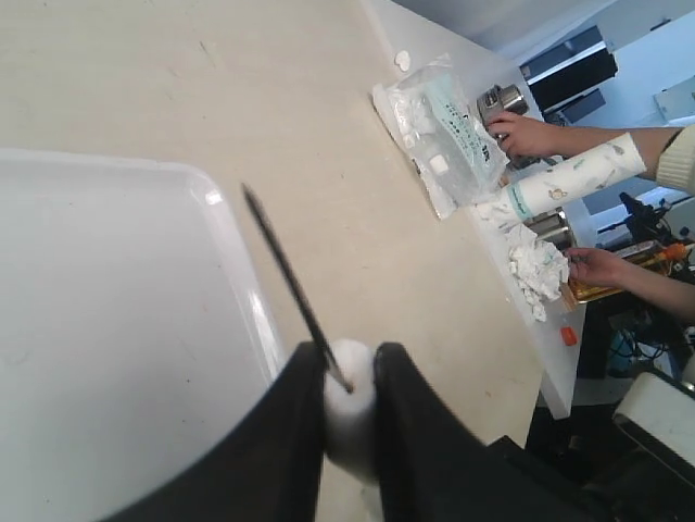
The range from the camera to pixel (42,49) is 31.9 cm.
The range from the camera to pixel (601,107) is 512.0 cm.
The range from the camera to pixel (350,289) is 48.0 cm.
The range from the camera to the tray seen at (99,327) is 26.9 cm.
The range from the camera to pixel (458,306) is 66.9 cm.
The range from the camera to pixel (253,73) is 50.6 cm.
